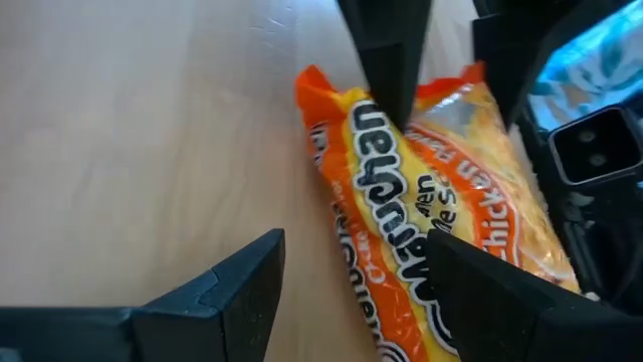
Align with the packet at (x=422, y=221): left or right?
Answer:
Right
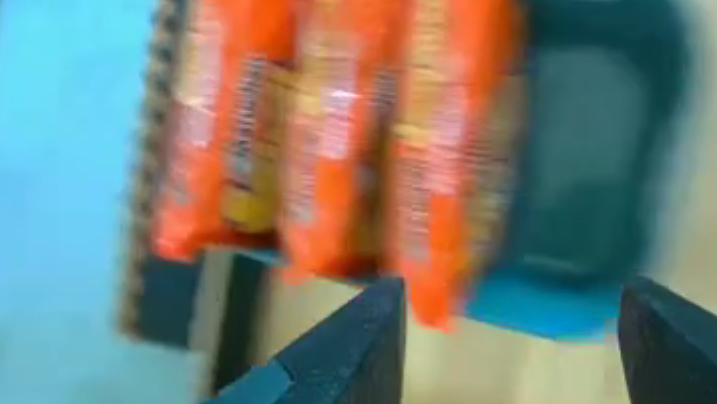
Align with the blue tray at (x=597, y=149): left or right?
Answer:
Right
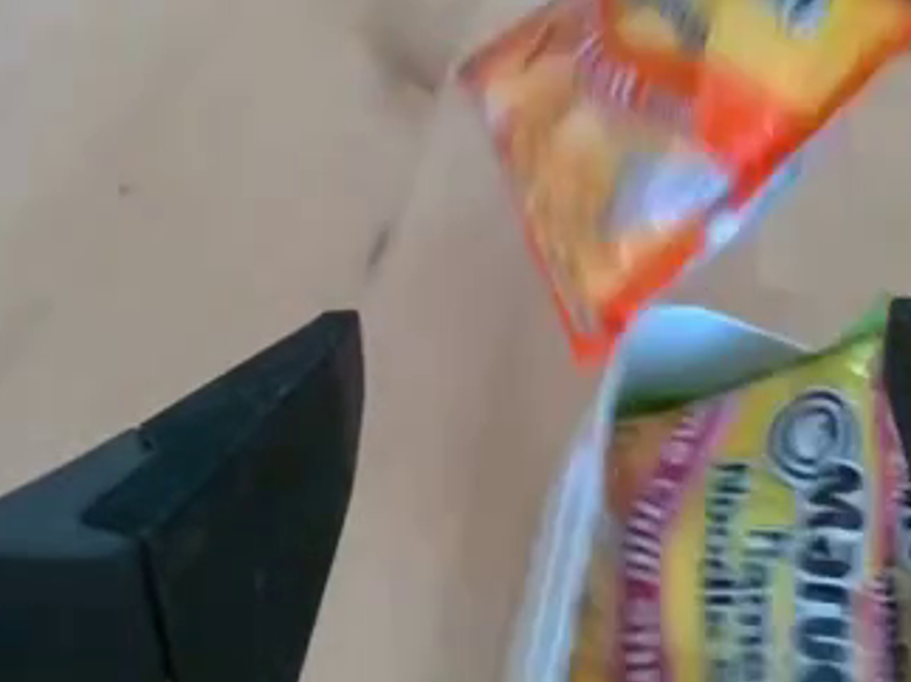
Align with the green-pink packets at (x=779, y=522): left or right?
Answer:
Right
